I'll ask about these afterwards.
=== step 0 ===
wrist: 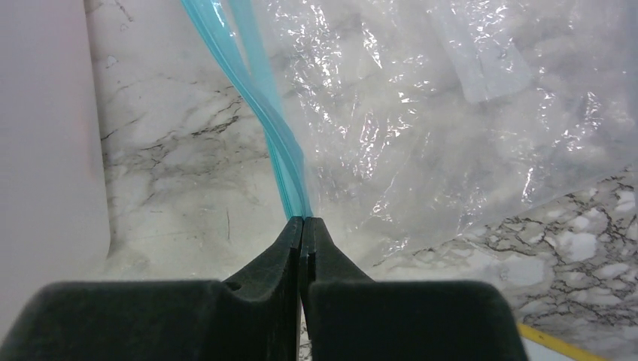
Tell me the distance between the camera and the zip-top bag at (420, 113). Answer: It's about 20.9 cm away.
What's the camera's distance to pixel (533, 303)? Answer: About 23.2 cm.
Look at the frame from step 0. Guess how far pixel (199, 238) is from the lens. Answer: About 20.9 cm.
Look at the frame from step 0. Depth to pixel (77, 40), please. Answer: The camera is 18.7 cm from pixel (77, 40).
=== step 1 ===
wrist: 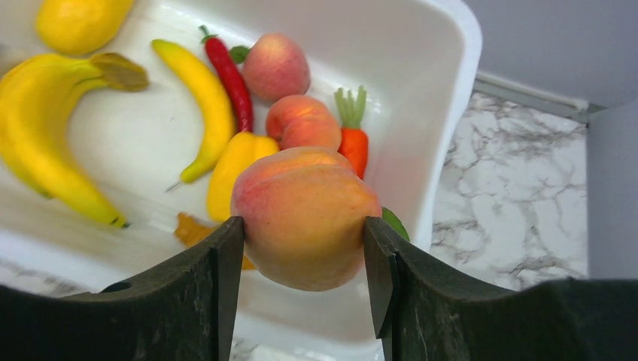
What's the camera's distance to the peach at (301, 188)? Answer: Close to 14.1 cm.
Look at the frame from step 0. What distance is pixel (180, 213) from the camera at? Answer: I'd say 20.6 cm.
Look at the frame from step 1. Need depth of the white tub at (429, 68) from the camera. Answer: 31.8 cm or so.
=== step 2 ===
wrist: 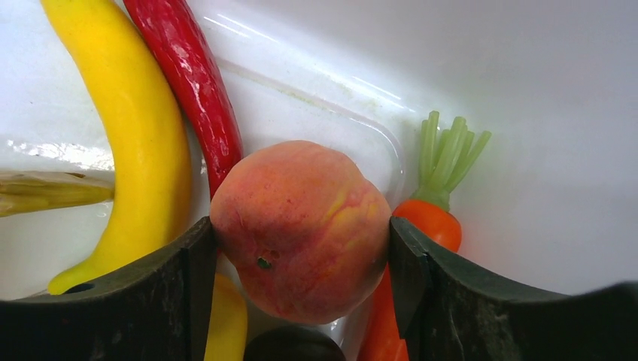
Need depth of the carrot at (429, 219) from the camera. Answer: About 16.9 cm.
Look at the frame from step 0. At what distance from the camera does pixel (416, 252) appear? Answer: Pixel (416, 252) sits about 22.1 cm away.
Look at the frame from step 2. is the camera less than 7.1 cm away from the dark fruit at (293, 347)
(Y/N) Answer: N
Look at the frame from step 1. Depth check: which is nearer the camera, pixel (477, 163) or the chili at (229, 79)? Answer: The closer one is the chili at (229, 79).
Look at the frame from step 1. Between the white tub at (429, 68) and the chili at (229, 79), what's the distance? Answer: I'd say 20.5 cm.
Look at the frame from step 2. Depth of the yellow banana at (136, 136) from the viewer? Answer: The yellow banana at (136, 136) sits about 13.8 cm away.
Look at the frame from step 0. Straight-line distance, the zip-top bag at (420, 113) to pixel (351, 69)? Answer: That's roughly 5.3 cm.
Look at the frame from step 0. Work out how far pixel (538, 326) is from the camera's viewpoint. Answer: 23.4 cm, roughly.
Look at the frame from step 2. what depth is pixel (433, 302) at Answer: The camera is 8.6 cm from pixel (433, 302).
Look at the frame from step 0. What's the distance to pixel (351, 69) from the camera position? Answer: 20.3 cm.
